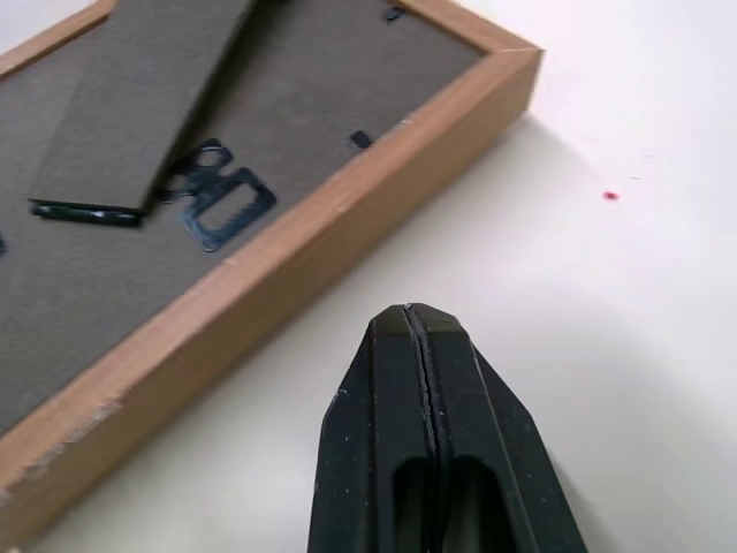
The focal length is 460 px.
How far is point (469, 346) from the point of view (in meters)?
0.073

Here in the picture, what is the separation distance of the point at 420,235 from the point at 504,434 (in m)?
0.075

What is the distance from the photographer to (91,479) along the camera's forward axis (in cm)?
10.4

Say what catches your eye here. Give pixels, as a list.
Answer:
- small metal sawtooth hanger (219, 204)

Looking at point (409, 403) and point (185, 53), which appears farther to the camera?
point (185, 53)

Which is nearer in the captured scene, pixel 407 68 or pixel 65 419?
pixel 65 419

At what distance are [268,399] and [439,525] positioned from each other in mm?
61

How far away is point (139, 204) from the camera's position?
0.120 metres

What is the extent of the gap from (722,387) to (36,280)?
0.170 meters

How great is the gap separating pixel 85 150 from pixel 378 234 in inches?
3.70

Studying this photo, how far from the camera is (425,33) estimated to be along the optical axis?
0.464ft

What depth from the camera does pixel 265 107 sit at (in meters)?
0.135

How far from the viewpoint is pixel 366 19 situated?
0.152 meters

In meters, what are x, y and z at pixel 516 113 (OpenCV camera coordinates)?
(0.046, -0.048, 0.134)

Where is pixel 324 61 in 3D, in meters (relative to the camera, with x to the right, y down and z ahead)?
(-0.012, -0.068, 0.144)

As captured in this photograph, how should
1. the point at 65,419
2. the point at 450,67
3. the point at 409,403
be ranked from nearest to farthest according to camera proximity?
the point at 409,403, the point at 65,419, the point at 450,67

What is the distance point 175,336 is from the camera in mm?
101

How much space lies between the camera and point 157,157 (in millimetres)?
131
